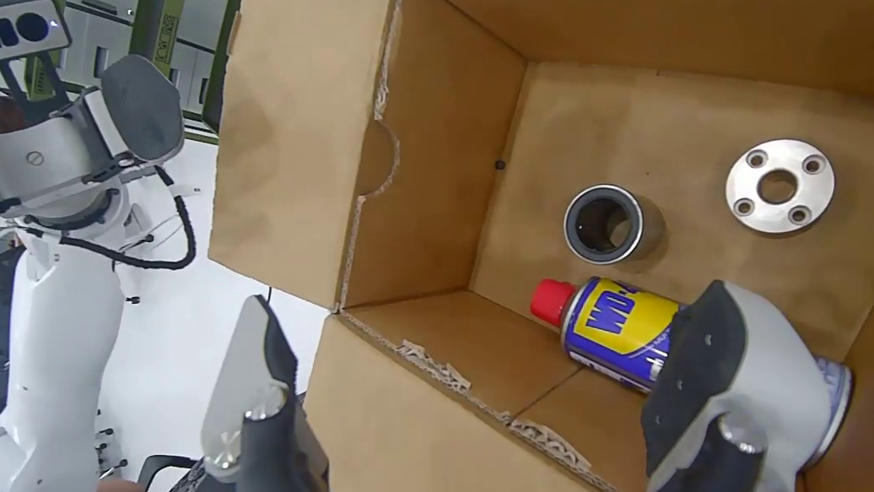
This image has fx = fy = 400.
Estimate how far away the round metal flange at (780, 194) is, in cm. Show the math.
Actual span ≈ 5.7 cm
Endpoints: (780, 139), (780, 233)
Apparent span = 233 - 139 = 94 px
Depth = focal length · actual span / apparent span = 400 · 5.7 / 94 = 24.3 cm
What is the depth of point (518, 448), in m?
0.201
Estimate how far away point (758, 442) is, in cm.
6.7
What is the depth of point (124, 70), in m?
0.218
